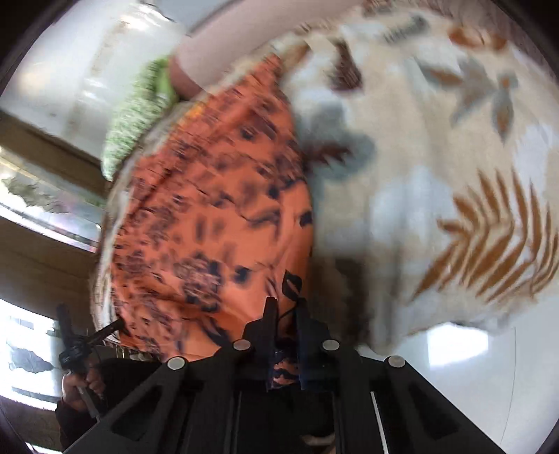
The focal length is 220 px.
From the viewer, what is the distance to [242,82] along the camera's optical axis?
30.5 cm

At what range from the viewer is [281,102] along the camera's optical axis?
0.733ft

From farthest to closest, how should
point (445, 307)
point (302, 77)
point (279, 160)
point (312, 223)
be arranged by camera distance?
point (302, 77) > point (279, 160) > point (312, 223) > point (445, 307)

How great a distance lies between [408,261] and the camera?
0.378 feet

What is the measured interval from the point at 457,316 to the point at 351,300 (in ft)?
0.258

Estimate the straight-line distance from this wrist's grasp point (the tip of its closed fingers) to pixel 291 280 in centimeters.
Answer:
1.6

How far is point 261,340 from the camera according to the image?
3.45 inches

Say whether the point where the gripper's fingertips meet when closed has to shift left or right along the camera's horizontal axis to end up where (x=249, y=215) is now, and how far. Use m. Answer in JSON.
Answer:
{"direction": "left", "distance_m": 0.029}

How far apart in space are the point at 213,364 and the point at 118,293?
0.412m

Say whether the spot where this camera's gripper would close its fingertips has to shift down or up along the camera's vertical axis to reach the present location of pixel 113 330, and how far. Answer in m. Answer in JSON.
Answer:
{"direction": "down", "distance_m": 0.137}

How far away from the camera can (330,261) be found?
0.143m

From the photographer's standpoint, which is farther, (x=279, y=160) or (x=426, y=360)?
(x=279, y=160)

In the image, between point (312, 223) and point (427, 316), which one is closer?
point (427, 316)

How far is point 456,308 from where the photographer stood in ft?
0.333

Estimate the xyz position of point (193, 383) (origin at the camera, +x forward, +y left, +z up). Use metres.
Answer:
(0.062, 0.032, -0.050)

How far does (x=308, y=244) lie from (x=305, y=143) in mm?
101

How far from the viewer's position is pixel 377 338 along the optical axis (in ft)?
0.391

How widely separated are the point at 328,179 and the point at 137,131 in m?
0.785

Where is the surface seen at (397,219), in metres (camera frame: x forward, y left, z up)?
(0.121, -0.072, 0.017)

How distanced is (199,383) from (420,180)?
162mm

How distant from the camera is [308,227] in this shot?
0.150 meters

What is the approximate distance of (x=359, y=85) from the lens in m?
0.175

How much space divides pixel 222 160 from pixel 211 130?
4.42 inches

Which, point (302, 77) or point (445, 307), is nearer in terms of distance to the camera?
point (445, 307)

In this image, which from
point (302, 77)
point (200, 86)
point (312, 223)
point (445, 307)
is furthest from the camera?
point (200, 86)

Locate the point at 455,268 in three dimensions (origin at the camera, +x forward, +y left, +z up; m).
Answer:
(0.102, -0.108, -0.014)

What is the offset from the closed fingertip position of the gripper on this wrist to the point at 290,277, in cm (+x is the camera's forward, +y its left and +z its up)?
(0.5, -0.4, 1.6)
